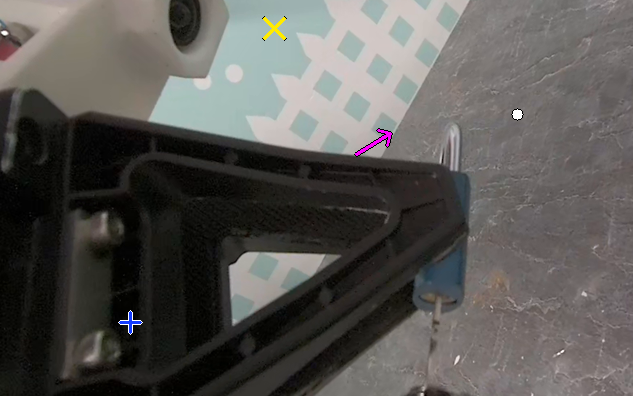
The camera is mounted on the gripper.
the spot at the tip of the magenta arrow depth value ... 70.1 cm
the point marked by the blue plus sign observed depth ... 10.4 cm
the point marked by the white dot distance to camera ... 40.0 cm
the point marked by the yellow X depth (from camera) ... 63.7 cm
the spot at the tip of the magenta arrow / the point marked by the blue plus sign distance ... 62.4 cm
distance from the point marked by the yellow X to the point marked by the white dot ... 35.5 cm
